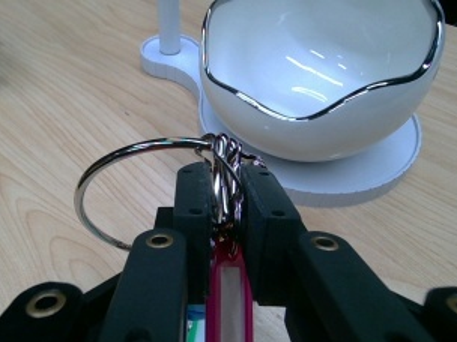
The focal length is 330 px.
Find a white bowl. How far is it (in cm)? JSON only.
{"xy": [319, 66], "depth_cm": 24.9}
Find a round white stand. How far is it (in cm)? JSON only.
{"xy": [338, 183], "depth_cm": 21.0}
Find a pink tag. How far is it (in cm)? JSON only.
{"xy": [229, 303], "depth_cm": 9.0}
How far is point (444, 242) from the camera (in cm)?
19.9
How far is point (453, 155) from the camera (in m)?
0.244
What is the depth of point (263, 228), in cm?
7.7
